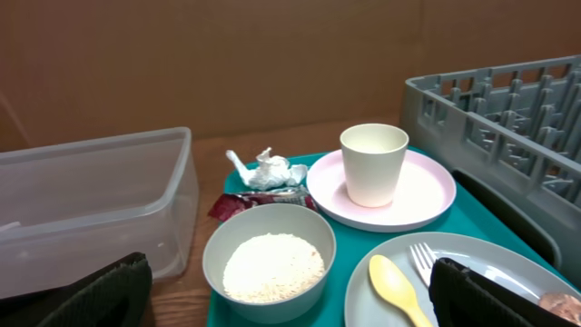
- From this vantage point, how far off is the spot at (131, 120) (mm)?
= 586
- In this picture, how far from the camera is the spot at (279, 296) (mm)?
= 261
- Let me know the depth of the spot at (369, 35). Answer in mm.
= 559
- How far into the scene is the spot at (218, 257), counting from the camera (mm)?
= 283
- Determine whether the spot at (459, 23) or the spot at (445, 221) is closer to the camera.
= spot at (445, 221)
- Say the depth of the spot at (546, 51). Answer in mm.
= 612
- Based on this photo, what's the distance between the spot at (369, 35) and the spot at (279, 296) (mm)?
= 495
